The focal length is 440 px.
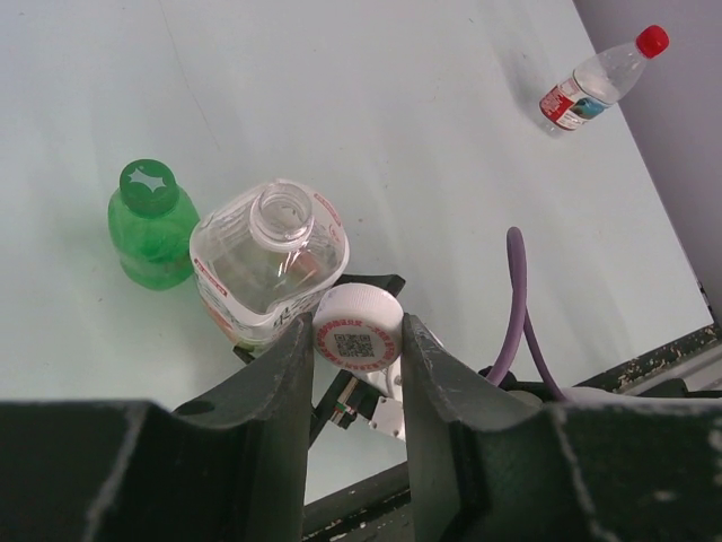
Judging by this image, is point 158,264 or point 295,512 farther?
point 158,264

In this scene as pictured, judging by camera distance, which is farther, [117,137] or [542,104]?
[542,104]

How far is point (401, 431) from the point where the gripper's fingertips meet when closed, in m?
0.206

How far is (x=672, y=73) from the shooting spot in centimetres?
70.9

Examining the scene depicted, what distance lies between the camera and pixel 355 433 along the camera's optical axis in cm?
41.5

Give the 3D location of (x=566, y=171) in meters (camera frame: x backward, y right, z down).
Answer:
(-0.630, 0.290, -0.148)

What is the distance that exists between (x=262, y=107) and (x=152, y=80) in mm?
108

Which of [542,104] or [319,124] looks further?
[542,104]

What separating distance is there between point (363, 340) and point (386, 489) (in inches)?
12.85

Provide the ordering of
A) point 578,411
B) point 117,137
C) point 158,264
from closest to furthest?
point 578,411 → point 158,264 → point 117,137

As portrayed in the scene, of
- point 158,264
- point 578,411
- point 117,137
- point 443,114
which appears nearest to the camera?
point 578,411

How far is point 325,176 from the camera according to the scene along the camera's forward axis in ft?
1.564

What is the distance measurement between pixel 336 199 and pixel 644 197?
515mm

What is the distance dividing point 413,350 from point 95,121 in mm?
417

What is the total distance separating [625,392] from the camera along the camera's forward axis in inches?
22.13

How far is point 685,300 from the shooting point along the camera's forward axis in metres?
0.653

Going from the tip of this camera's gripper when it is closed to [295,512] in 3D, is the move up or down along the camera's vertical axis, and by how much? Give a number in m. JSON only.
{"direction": "down", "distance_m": 0.039}

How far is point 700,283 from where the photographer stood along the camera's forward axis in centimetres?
70.8

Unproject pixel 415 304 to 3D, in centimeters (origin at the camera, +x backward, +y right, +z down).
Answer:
(-47.5, 5.5, 3.2)

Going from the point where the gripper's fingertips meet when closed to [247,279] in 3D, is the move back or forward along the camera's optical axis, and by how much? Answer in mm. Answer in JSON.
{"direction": "forward", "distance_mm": 112}

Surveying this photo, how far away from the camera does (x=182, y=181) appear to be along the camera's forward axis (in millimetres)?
417

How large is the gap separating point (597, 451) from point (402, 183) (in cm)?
49.4

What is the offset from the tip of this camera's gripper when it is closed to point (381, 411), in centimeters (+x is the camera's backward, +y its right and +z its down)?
(-16.8, 1.4, 8.1)

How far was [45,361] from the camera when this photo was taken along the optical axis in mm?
338

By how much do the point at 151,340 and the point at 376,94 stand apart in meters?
0.374

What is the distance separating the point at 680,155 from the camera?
721 mm

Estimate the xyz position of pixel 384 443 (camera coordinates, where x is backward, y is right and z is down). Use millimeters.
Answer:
(-423, 19, 162)
